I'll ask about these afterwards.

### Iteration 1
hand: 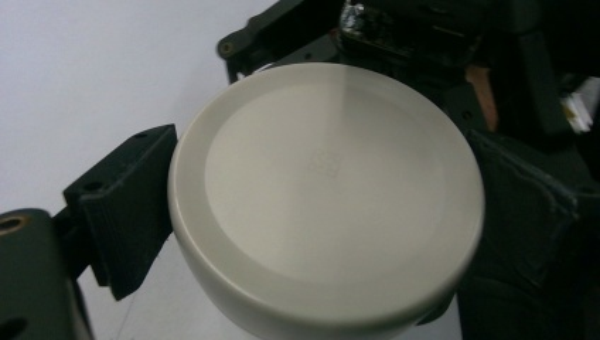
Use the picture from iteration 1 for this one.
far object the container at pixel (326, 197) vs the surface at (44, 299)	container at pixel (326, 197)
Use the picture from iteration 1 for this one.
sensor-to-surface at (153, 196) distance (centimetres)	8.2

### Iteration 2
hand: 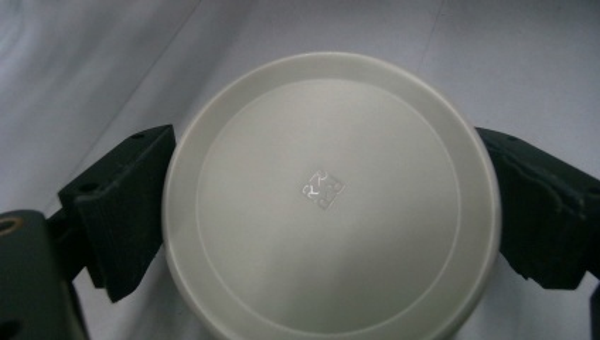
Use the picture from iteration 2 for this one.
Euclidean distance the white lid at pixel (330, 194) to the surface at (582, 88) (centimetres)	11.4

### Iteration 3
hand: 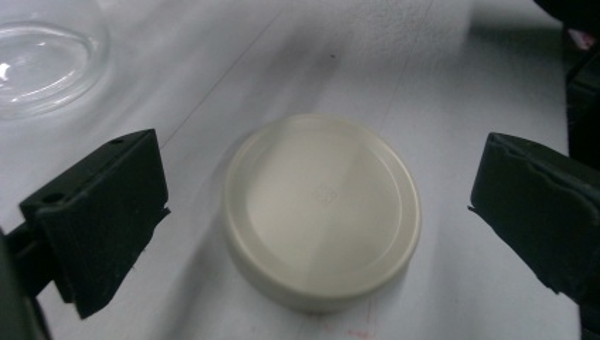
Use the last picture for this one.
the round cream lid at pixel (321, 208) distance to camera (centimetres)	12.2
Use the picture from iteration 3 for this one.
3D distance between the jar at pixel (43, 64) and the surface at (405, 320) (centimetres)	21.7
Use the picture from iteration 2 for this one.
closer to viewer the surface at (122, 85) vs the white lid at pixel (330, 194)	white lid at pixel (330, 194)
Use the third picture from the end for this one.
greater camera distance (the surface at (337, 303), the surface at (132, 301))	surface at (132, 301)
